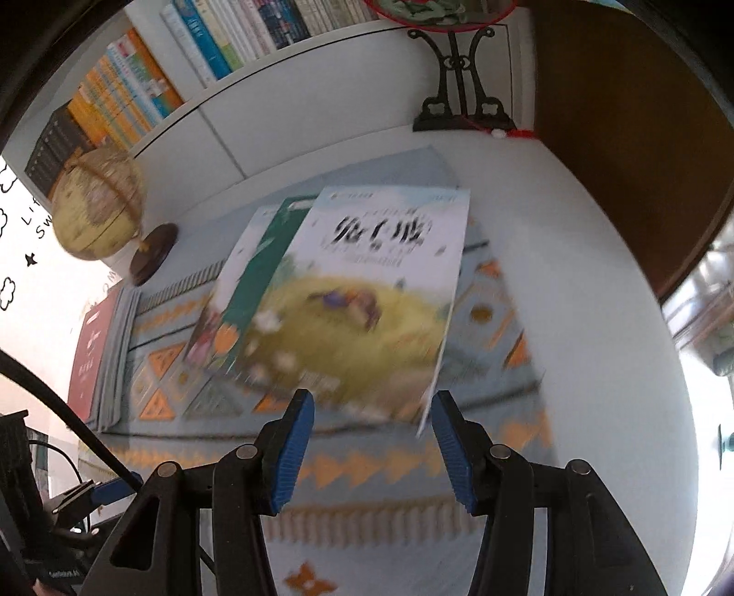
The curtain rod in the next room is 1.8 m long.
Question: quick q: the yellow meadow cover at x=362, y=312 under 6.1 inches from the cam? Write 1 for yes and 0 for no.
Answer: 0

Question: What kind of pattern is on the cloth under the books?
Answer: Geometric shapes, including orange triangles

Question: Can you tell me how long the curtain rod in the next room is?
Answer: The curtain rod in the next room is 1.8 m long.

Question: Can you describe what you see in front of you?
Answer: I see a few picture books lying on a patterned cloth on a white surface, with a globe, a row of books and an ornate black stand behind them, and two blue-tipped gripper fingers in front.

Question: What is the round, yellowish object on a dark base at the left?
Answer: A globe

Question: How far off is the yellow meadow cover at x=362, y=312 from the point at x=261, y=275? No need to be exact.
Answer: Roughly 5 inches.

